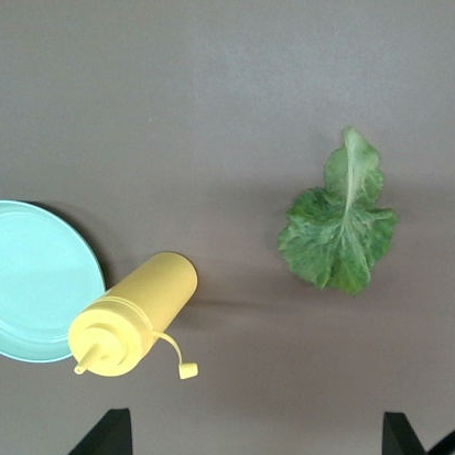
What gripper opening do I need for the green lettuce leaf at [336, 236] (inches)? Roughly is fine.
4 in
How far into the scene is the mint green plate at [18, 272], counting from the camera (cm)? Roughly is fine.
50 cm
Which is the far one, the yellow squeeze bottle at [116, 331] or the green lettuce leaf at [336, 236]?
The green lettuce leaf
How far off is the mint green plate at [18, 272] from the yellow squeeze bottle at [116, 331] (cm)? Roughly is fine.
26 cm
